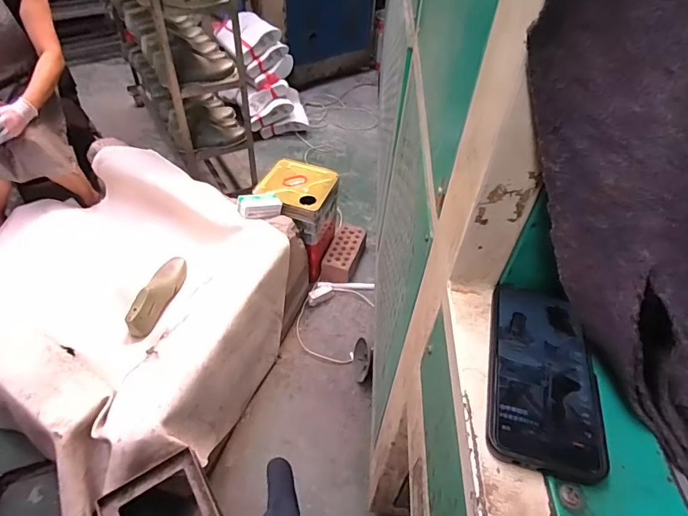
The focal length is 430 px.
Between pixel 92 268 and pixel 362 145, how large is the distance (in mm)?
1378

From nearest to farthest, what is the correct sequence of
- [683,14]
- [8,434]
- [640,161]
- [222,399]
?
[683,14] < [640,161] < [222,399] < [8,434]

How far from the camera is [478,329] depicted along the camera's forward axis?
1.268 feet

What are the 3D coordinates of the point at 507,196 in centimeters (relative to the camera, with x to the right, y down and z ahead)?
(13.2, -4.9, 34.8)

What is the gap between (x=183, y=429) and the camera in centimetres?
94.4

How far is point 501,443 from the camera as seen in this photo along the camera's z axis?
30.7cm

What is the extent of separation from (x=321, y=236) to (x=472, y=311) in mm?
1117

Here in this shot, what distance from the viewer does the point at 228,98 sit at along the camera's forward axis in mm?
2247

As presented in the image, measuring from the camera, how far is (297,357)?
4.532 ft

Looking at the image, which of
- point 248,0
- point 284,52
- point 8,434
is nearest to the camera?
point 8,434

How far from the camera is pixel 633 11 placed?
0.234 metres

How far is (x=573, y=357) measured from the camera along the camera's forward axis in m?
0.356

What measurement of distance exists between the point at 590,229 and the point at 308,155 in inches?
76.69

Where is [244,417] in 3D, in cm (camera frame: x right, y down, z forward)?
(-28.3, 45.4, 122.0)

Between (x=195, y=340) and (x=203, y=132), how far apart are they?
0.887 meters

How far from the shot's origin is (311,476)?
3.627 feet

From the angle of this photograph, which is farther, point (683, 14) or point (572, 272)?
point (572, 272)

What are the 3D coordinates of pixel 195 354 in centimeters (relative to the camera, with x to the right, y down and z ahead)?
(-33.8, 21.9, 97.7)

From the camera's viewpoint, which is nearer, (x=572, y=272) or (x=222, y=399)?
(x=572, y=272)

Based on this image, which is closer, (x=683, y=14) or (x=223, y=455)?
(x=683, y=14)

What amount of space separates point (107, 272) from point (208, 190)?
0.397 meters

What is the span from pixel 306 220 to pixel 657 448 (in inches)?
45.20

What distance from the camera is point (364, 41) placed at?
2639mm
